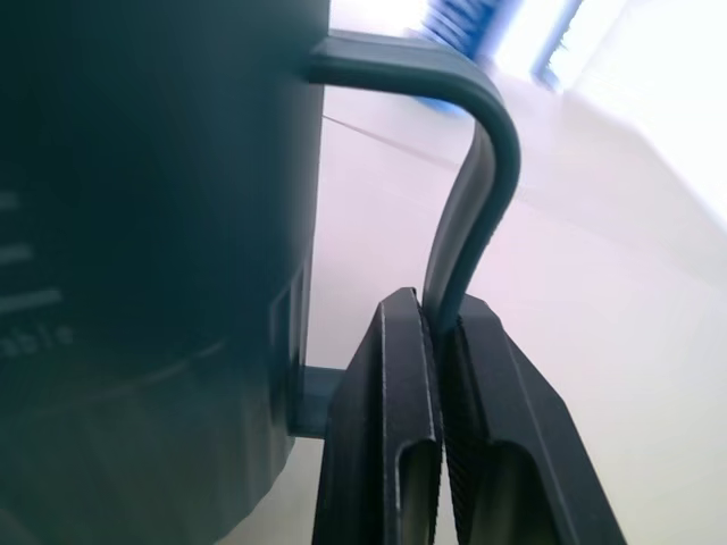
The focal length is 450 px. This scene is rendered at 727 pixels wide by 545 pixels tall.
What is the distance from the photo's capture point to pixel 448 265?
0.069 m

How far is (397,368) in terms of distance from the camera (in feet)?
0.210

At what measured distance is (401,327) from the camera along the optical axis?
72 millimetres

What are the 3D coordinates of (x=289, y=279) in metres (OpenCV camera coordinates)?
(-0.011, 0.001, 0.070)

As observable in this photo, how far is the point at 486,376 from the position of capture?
6.4 cm

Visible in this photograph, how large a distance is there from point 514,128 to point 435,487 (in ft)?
0.161

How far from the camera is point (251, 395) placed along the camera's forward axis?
7.6cm

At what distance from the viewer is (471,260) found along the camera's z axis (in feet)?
0.220

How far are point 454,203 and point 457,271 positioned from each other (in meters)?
0.011

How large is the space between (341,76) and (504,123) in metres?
0.022

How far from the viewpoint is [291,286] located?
2.81 inches

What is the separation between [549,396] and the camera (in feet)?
0.206

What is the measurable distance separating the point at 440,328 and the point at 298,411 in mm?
39

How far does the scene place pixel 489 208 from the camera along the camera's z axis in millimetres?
62

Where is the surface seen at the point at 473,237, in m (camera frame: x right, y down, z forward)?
(0.017, -0.005, 0.065)

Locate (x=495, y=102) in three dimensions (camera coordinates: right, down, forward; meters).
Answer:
(0.018, -0.022, 0.057)
